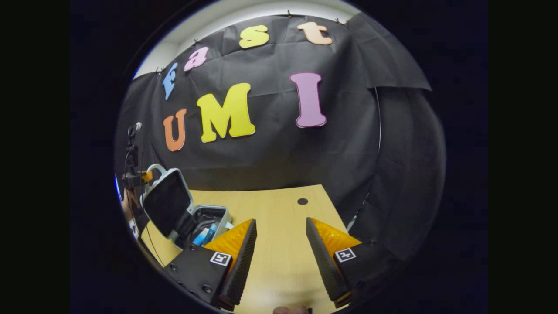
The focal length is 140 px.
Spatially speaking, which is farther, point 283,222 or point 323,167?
point 323,167

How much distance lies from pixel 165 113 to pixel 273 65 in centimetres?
78.2

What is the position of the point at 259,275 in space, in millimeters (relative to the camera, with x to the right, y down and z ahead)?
(-56, 386, 338)

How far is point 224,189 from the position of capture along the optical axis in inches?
34.85

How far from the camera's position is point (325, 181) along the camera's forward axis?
2.791ft

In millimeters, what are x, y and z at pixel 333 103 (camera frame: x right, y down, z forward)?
(307, -410, 656)

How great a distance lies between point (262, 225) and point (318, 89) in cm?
79.8

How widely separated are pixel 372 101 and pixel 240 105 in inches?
31.18

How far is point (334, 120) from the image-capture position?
69.4 centimetres

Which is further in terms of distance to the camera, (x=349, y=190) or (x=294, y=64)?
(x=349, y=190)

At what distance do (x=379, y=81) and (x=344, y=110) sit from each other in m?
0.358

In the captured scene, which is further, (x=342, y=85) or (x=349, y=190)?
(x=349, y=190)

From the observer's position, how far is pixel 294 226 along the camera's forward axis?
1.837ft

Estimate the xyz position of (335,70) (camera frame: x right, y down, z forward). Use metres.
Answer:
(0.331, -0.633, 0.562)

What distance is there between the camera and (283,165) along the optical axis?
31.66 inches

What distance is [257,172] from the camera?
826 mm

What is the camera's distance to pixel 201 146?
0.768m

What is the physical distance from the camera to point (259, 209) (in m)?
0.687

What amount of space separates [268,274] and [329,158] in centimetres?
72.3

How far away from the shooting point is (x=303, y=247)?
44.0 cm

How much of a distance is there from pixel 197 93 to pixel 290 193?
0.873 metres
